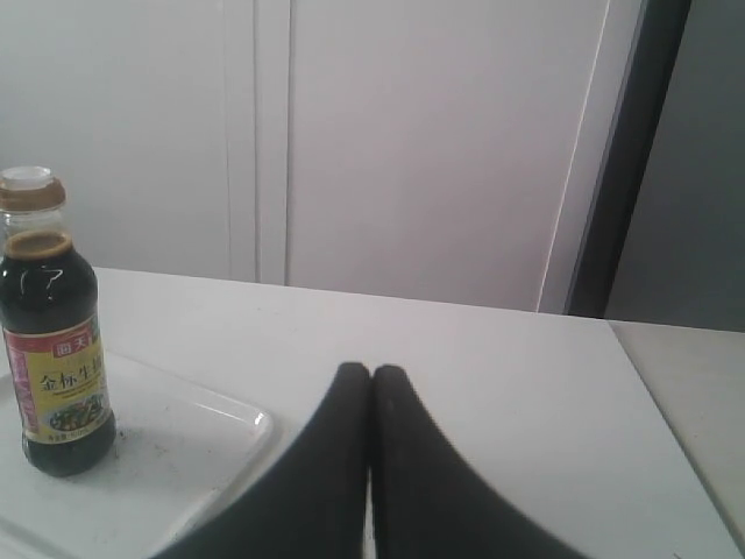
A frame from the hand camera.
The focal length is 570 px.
to get to the tray at (197, 450), which way does the gripper go and how far on each axis
Tell me briefly.

5.5 inches left, 9.7 inches down and 11.6 inches forward to get there.

Robot, is the bottle at (54, 327) under 26 inches from your finger tips?

yes

